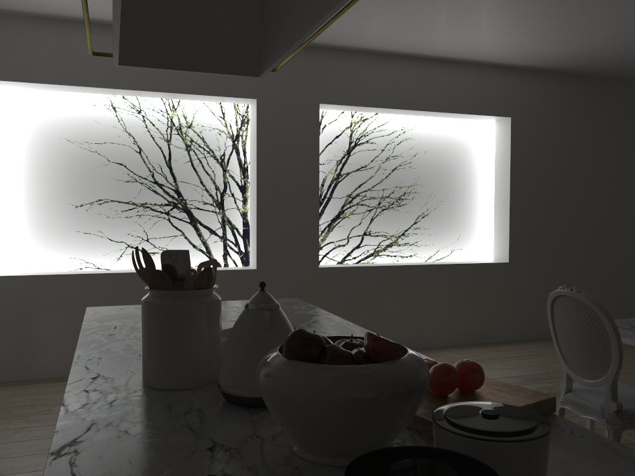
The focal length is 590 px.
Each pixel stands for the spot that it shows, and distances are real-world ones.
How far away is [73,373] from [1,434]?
6.52 ft

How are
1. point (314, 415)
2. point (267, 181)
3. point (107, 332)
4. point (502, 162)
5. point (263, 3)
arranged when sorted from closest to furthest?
point (314, 415), point (263, 3), point (107, 332), point (267, 181), point (502, 162)

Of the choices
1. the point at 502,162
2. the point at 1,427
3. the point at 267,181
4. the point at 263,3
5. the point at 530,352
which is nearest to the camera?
the point at 263,3

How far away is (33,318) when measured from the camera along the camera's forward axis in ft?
13.0

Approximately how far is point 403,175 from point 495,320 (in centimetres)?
149

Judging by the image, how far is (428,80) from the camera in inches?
191

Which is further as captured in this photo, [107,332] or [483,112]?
[483,112]

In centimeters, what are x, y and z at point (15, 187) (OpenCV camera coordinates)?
(-215, -36, 426)

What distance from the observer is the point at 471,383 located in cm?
113

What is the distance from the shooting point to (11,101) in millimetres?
4229

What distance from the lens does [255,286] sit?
14.6 ft

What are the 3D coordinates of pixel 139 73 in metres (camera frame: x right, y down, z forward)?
(-1.22, -1.13, 4.11)

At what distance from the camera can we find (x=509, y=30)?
4.08 m

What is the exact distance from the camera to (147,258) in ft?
4.20

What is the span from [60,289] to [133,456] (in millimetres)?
3409

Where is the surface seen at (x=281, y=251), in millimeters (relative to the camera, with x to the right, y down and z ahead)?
(-273, 101, 4491)

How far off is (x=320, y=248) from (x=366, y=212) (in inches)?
20.5

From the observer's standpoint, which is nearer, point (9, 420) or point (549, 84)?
point (9, 420)

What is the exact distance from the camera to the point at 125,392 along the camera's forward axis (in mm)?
1236

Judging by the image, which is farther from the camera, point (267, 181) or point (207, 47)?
point (267, 181)

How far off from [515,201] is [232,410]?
14.8ft

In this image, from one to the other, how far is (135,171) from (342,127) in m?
1.74

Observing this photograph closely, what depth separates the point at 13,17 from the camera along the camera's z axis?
12.6ft
